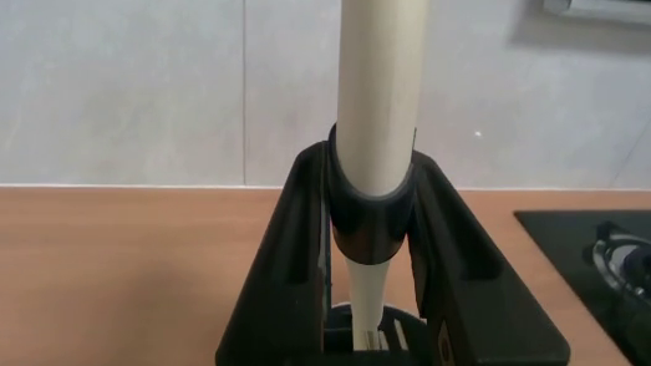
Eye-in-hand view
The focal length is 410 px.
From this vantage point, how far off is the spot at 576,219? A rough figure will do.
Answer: about 787 mm
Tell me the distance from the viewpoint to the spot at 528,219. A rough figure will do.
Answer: about 763 mm
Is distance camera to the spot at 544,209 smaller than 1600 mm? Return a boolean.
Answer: true
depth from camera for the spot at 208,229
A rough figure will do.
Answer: about 620 mm
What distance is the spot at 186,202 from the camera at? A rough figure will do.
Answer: about 663 mm
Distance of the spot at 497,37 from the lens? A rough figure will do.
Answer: about 650 mm
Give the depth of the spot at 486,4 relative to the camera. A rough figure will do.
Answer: about 616 mm
